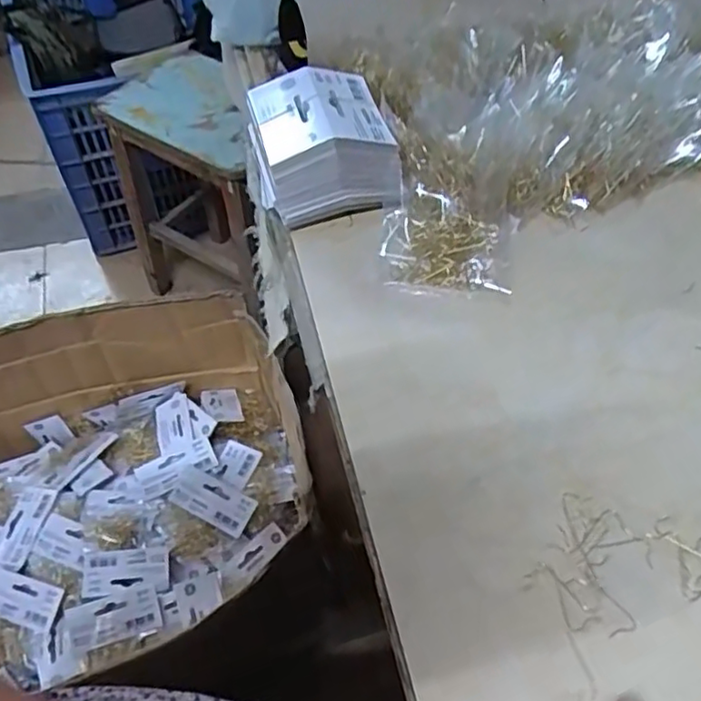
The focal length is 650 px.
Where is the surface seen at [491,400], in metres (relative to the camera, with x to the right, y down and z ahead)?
(0.089, 0.032, 0.404)

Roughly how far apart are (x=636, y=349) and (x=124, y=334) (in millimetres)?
640

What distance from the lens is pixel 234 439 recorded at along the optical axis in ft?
2.84

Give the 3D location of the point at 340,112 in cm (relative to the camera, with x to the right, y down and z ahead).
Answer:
(-0.8, -17.9, 48.5)

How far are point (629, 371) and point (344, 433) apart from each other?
0.632 feet

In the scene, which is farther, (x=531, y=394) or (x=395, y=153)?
(x=395, y=153)

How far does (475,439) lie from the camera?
0.39 metres

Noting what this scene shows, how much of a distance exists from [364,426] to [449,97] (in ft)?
0.96

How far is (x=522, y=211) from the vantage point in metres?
0.50

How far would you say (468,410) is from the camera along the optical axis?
15.66 inches

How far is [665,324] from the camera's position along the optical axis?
0.45 meters

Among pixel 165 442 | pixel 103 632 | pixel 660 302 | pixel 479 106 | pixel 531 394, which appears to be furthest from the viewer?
pixel 165 442

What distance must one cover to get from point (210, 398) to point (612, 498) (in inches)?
26.59

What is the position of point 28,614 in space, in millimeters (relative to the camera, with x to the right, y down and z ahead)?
(-375, 308, 755)

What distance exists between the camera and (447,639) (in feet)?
1.05

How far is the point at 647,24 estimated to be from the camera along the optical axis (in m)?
0.59

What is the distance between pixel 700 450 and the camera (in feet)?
1.26

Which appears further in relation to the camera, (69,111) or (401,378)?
(69,111)

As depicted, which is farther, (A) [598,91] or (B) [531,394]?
(A) [598,91]

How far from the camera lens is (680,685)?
305 millimetres

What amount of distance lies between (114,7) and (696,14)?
63.70 inches

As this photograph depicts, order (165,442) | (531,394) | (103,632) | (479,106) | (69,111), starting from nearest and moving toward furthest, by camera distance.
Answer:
(531,394), (479,106), (103,632), (165,442), (69,111)

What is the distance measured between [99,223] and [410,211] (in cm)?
120.0
